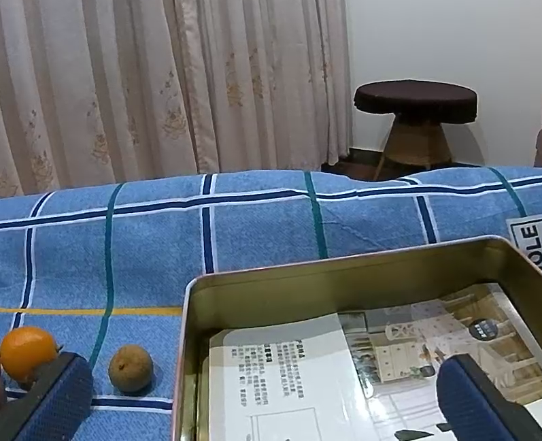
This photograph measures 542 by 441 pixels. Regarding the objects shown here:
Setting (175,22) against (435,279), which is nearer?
(435,279)

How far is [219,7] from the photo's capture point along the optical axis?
1454 millimetres

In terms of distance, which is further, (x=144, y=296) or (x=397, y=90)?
(x=397, y=90)

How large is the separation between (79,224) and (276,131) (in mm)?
1736

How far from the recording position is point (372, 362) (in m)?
0.219

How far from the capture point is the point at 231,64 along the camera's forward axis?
1.580 m

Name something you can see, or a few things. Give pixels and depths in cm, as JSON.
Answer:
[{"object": "stool", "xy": [415, 121], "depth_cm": 185.7}, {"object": "small brown fruit", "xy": [130, 369], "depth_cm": 20.9}]

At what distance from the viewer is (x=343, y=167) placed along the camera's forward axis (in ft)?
8.000

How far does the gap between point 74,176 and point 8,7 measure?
0.541 meters

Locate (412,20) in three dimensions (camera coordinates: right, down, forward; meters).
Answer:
(0.813, -1.153, 2.105)

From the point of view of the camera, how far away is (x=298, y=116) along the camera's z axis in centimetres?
204.1

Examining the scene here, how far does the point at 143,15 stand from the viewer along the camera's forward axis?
114.1 centimetres

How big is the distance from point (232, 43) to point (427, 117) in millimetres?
929

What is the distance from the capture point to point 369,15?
7.261 ft

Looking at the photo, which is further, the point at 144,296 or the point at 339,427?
the point at 144,296

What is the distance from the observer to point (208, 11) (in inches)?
54.93

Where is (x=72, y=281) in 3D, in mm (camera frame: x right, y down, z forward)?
(-152, 46, 292)

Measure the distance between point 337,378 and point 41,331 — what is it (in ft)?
0.591
